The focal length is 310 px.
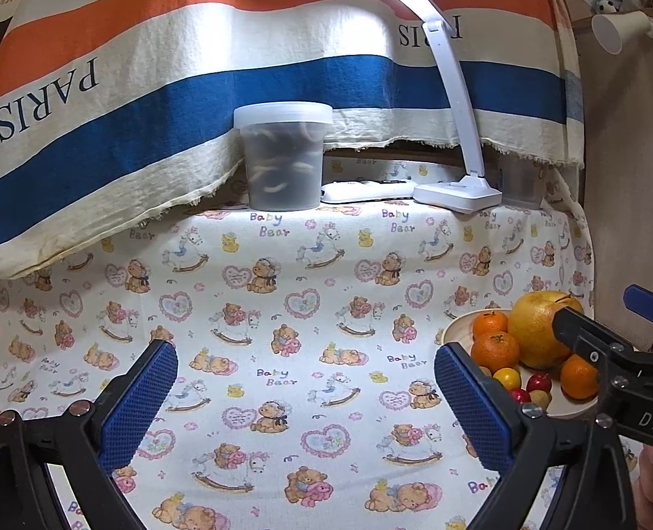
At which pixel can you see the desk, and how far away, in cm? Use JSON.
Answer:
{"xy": [255, 320], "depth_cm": 30.8}

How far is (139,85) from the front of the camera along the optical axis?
196mm

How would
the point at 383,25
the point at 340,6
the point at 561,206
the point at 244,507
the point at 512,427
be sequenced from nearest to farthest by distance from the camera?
the point at 512,427 → the point at 244,507 → the point at 340,6 → the point at 383,25 → the point at 561,206

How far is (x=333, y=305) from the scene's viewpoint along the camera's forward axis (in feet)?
1.054

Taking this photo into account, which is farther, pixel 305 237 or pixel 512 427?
pixel 305 237

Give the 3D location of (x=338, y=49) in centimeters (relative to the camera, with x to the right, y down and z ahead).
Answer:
(1.8, -24.1, 28.2)

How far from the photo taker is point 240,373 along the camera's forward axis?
0.276m

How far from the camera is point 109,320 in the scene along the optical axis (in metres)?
0.266

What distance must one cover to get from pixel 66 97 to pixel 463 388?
350 millimetres

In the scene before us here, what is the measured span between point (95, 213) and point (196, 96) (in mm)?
138

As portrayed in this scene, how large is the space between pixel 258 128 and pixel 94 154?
0.156 m

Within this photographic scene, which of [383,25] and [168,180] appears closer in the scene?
[168,180]

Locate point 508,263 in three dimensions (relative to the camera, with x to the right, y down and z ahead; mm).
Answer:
(246, 0, 361)

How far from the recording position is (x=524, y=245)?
14.29 inches

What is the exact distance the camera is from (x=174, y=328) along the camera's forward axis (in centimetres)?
28.7

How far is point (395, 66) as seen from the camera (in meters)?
0.329

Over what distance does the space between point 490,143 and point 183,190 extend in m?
0.370

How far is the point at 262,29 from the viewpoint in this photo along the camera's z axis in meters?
0.277
